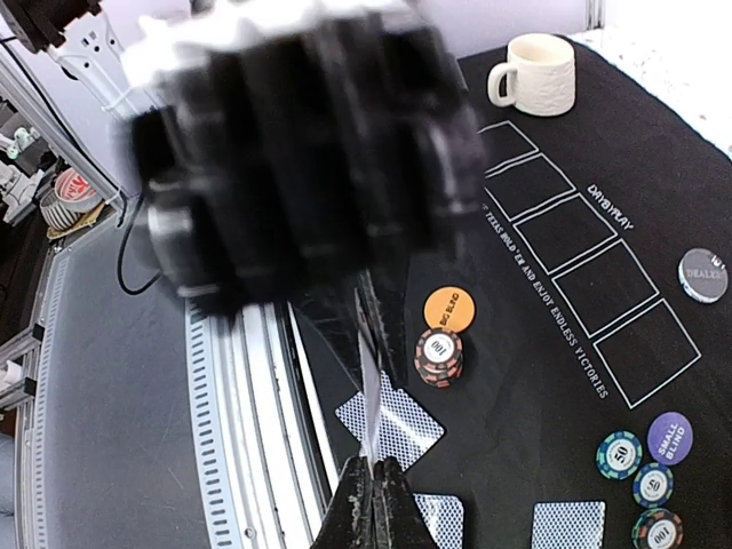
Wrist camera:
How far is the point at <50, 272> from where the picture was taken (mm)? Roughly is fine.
Approximately 650 mm.
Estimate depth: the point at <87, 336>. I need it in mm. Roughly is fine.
Approximately 506 mm.
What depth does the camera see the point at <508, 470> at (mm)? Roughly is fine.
Approximately 280 mm.
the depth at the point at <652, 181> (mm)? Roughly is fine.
Approximately 372 mm.
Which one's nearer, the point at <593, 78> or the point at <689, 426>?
The point at <689, 426>.
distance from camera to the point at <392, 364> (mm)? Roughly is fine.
Approximately 139 mm.
